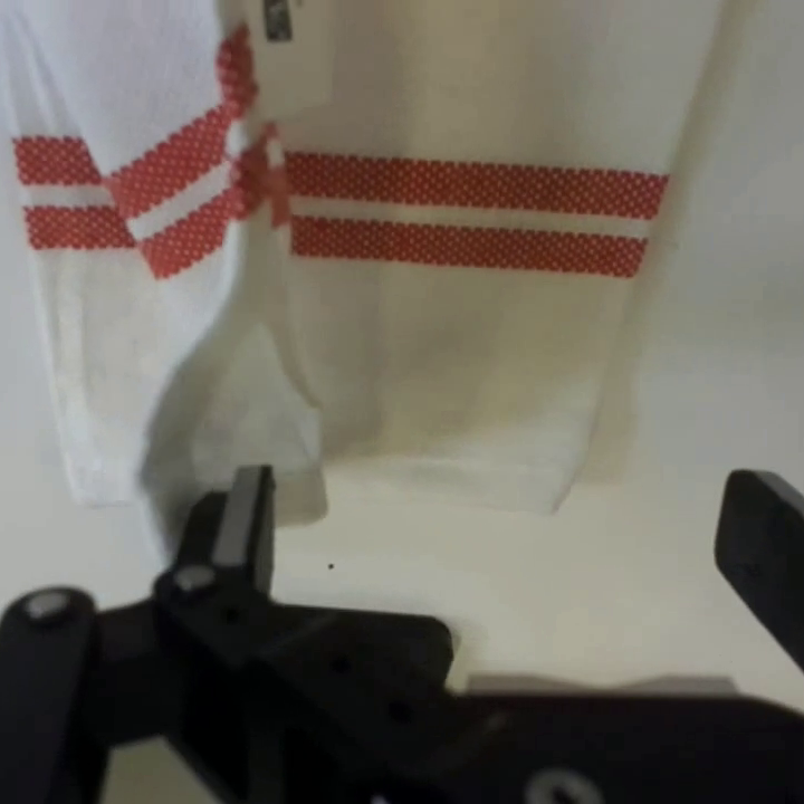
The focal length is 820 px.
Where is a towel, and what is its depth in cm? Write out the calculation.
Location: (451, 356)
Opposite edges: (36, 274), (639, 274)
Apparent size = 639 - 36 = 603 px
True size ~ 14.1 cm
Distance from the camera = focal length * true size / apparent size = 820 * 14.1 / 603 = 19.2 cm
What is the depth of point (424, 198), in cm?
18.5
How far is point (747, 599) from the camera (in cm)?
15.1
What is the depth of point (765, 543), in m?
0.145
